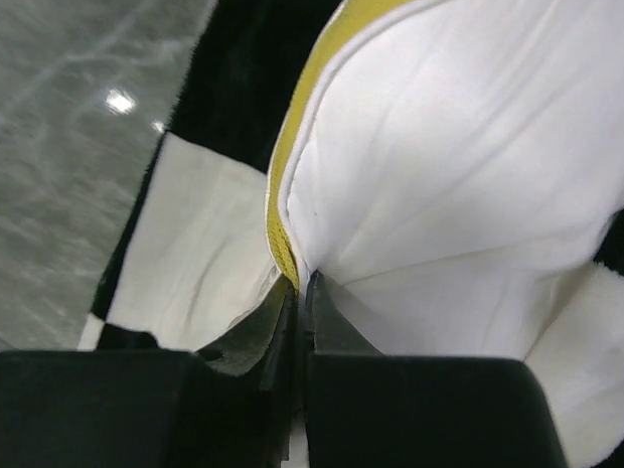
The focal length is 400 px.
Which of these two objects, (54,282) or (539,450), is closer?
(539,450)

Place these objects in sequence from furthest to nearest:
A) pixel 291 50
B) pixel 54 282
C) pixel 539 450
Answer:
pixel 54 282 → pixel 291 50 → pixel 539 450

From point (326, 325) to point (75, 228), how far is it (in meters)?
0.260

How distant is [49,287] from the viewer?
0.298 metres

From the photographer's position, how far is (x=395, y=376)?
3.2cm

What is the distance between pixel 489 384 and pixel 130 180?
0.923 feet

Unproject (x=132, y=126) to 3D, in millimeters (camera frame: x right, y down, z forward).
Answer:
(-119, -71, 261)

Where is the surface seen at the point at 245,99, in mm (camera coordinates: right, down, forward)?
(-42, -85, 250)

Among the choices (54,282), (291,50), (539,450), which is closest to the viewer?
(539,450)

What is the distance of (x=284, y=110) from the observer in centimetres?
24.7

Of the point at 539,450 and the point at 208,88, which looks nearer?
the point at 539,450

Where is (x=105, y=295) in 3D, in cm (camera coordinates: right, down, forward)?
(-15.6, 4.6, 29.8)

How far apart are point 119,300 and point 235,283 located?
0.301 feet

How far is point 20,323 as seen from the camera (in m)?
0.309

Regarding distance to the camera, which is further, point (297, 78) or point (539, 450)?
point (297, 78)

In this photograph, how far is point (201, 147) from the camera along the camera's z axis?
26.2 cm

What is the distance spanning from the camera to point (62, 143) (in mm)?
268

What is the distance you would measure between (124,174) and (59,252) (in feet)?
0.264

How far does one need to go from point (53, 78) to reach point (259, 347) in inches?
10.51

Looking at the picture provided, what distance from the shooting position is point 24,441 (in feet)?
0.098

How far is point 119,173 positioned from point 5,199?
0.292 ft

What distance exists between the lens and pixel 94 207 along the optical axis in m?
0.279

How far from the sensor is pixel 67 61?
253 millimetres
